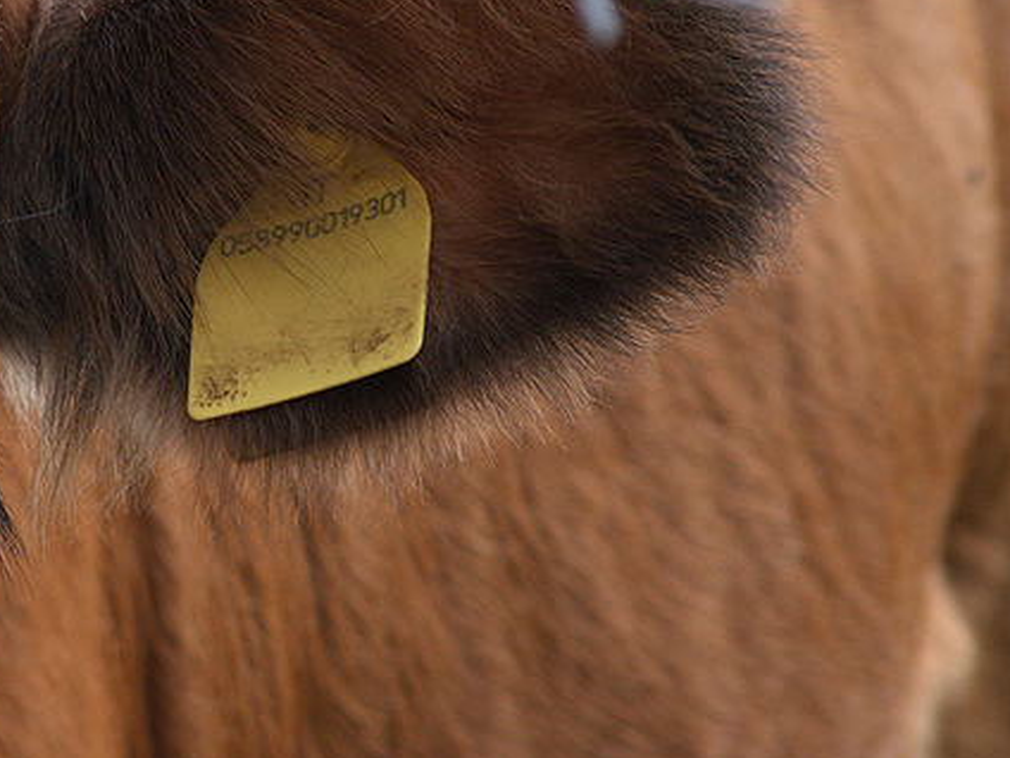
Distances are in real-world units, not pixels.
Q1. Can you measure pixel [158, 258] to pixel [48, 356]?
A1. The Euclidean distance from pixel [158, 258] to pixel [48, 356] measures 4.3 cm.

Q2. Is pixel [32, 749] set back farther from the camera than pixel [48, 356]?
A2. Yes.

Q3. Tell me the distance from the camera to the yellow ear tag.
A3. The yellow ear tag sits 69.3 cm from the camera.

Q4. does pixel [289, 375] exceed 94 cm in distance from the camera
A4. No.

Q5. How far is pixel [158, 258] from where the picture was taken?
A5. The camera sees pixel [158, 258] at a depth of 69.3 cm.

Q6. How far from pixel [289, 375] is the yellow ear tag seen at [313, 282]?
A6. The yellow ear tag seen at [313, 282] and pixel [289, 375] are 2.4 cm apart.

